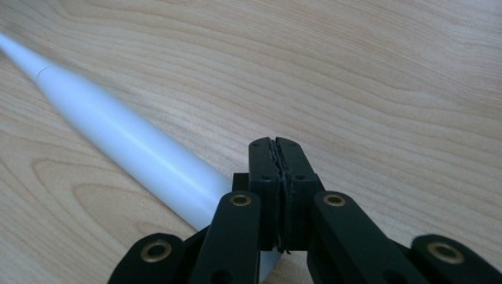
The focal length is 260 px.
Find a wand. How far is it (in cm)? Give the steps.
Pixel: (128, 142)
Opposite edges: (93, 142), (125, 104)
Apparent span = sqrt((125 - 93)^2 + (142 - 104)^2) = 50 px
True span: about 2.6 cm
Distance from the camera = focal length * true span / apparent span = 260 * 2.6 / 50 = 13.5 cm
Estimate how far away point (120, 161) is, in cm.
12.7
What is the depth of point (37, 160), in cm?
13.4
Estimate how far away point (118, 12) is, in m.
0.175
